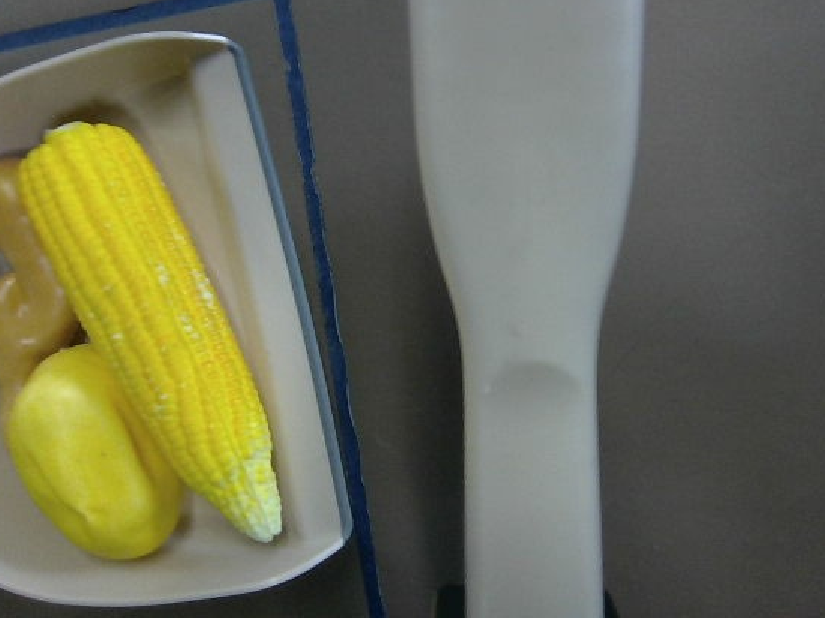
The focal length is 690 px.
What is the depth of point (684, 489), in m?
0.380
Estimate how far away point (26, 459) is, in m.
0.307
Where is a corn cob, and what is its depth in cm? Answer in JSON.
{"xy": [108, 224], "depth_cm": 29.4}
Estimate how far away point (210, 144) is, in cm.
33.4
